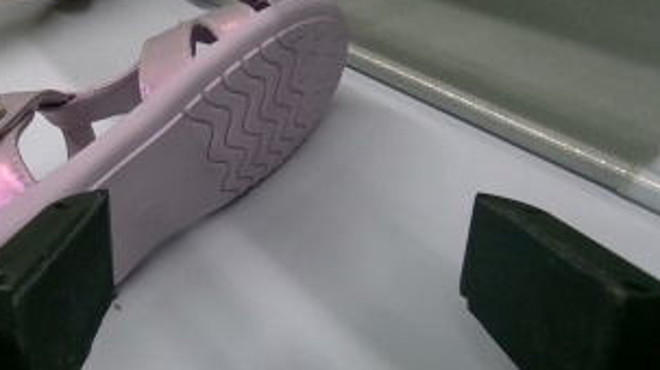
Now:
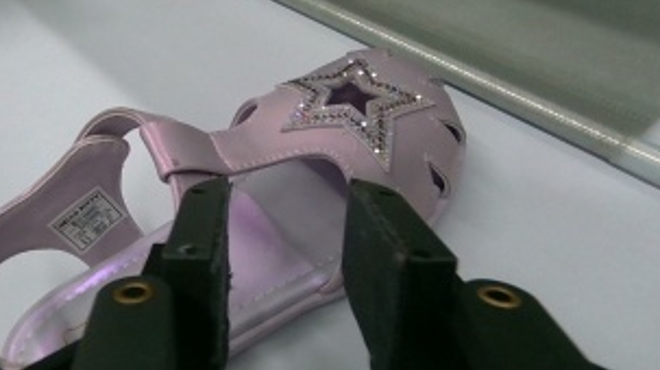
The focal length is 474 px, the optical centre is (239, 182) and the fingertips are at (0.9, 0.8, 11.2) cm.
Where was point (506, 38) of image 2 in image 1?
[505, 65]
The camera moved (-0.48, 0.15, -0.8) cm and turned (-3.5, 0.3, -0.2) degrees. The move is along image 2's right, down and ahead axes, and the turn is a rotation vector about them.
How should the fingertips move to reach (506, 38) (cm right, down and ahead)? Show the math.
Match in image 1: (505, 65)
Lens distortion: small
Corrected for the turn = (505, 65) rotated by (3.5, -0.3, 0.2) degrees = (507, 35)
Disparity in y = 35 − 38 = -3 px, too small to triangulate
Estimated depth ≈ 21.4 cm
Right of the camera = (x − centre x) × depth / focal length = (506 − 239) × 21.4 / 474 = 12.1 cm
Down from the camera = (y − centre y) × depth / focal length = (38 − 182) × 21.4 / 474 = -6.5 cm
Offset = (right, down, depth) − fingertips = (12.1, -6.5, 21.4) − (0.9, 0.8, 11.2) = (11.2, -7.3, 10.2) cm
Would the fingertips close on that exact spot? no
